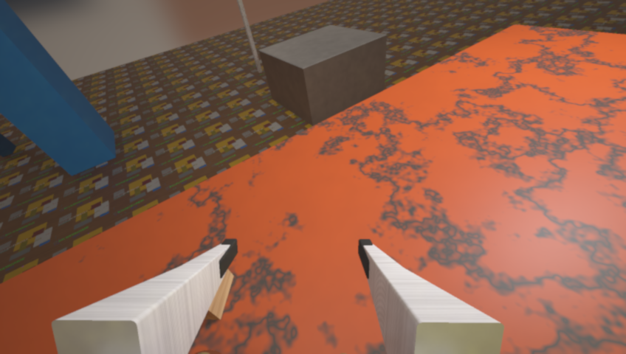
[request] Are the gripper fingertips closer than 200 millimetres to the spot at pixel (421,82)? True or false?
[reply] False.
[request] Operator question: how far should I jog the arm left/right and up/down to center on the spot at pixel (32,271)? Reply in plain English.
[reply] The alignment correction needed for the spot at pixel (32,271) in the gripper's own frame is 275 millimetres to the left and 74 millimetres down.
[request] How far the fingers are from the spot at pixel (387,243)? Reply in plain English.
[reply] The spot at pixel (387,243) sits 102 millimetres from the gripper's fingertips.
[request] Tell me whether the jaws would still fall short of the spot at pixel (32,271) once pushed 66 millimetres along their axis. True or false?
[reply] True.
